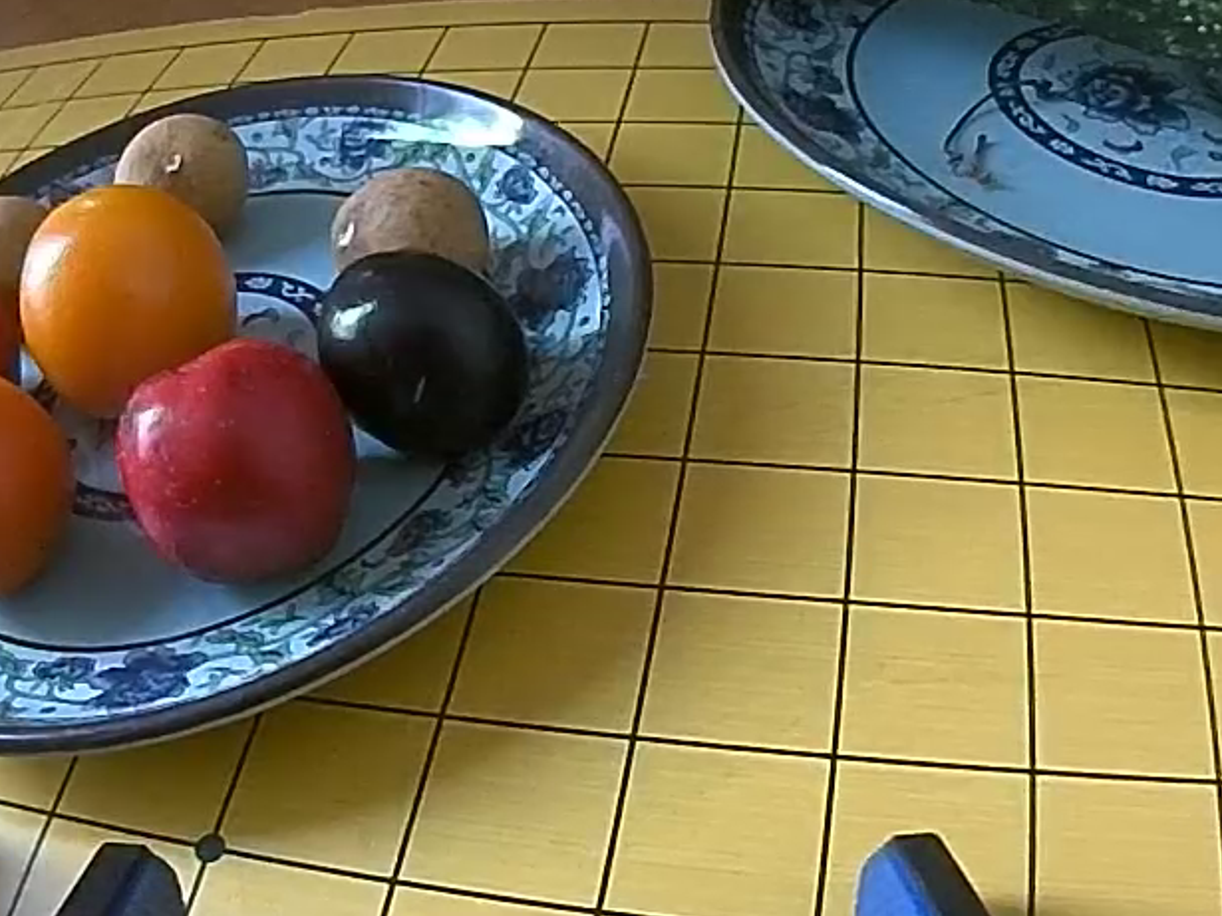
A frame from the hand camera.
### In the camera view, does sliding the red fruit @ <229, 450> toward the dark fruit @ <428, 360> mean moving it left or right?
Right.

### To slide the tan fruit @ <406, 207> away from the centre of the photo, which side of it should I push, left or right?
Right.

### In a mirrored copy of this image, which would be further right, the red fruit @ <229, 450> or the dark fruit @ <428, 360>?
The red fruit.

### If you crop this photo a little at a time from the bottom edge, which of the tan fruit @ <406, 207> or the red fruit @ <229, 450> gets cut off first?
The red fruit.

